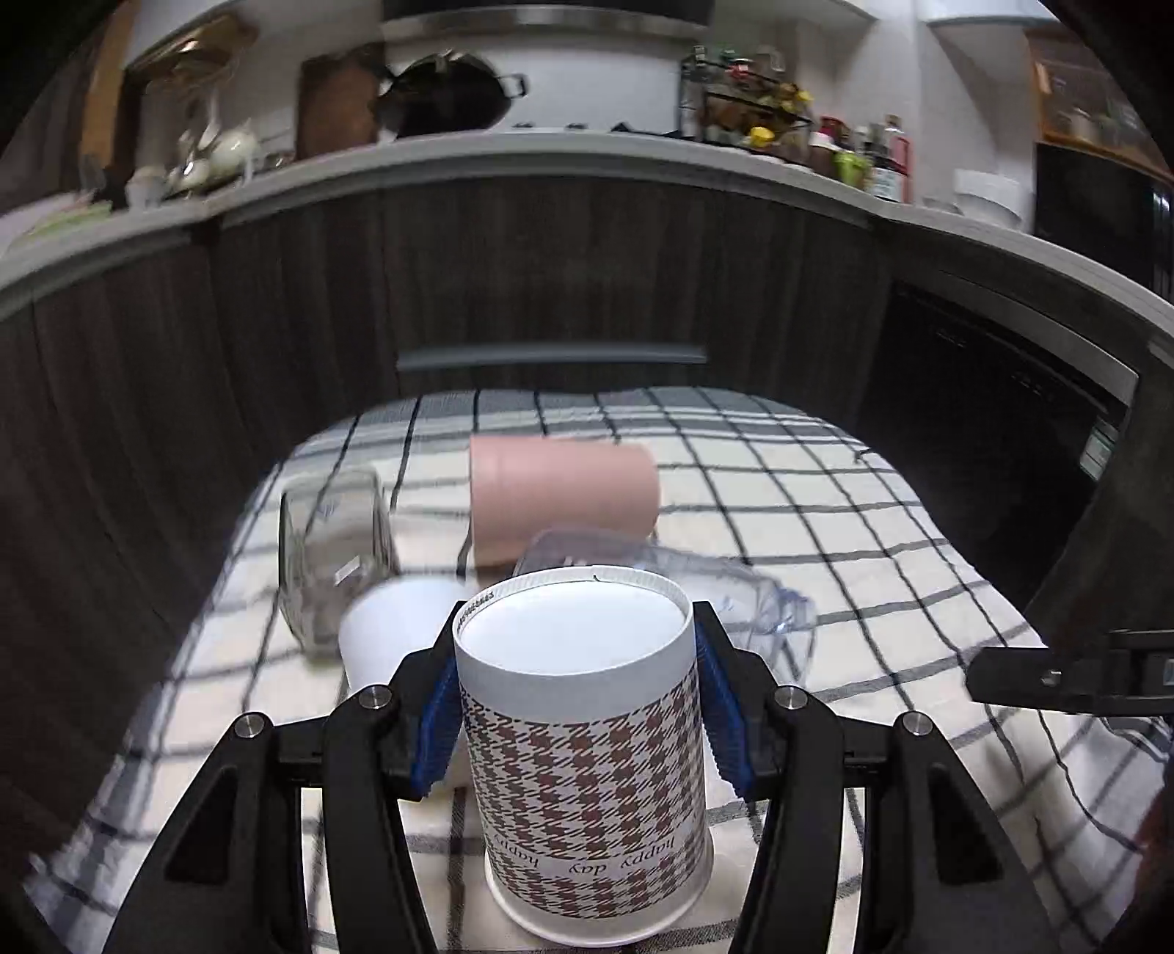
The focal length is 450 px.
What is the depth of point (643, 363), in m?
0.82
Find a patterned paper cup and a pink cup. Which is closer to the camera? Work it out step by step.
Patterned paper cup: at (577, 664), depth ≈ 7.6 cm
Pink cup: at (532, 485), depth ≈ 23.3 cm
Compare the depths: 7.6 < 23.3
Closer: patterned paper cup
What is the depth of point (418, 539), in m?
0.28
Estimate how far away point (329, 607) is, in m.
0.18
